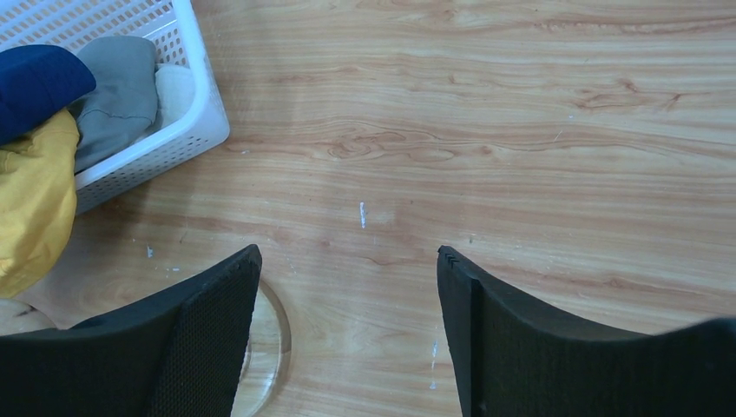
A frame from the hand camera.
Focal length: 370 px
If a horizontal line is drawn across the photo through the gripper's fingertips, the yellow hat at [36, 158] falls above it.
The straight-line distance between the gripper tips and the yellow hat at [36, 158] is 31.6 centimetres.
